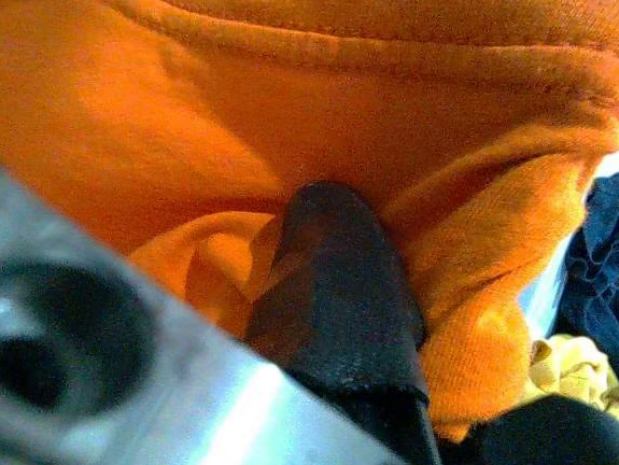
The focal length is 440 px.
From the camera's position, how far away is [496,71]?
0.071 meters

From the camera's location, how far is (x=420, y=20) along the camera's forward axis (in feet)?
0.231

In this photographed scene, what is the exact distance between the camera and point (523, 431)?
0.053 m

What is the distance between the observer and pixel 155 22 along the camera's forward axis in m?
0.083

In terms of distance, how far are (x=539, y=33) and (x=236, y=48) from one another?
5.3 centimetres

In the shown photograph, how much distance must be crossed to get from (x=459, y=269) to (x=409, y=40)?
1.57 inches

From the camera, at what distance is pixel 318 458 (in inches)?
2.55

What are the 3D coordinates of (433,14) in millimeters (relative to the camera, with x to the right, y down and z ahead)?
(20, -35, 70)

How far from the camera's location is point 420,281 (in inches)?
3.15

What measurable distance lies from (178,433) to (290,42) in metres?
0.067

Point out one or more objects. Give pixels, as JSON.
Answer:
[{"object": "orange cloth", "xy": [236, 92]}]

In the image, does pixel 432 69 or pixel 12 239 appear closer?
pixel 12 239

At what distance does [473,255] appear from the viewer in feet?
0.240

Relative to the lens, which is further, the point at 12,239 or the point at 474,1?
the point at 474,1

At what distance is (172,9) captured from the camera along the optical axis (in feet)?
0.267

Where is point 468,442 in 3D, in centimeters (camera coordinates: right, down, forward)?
(2.2, 2.9, 6.1)
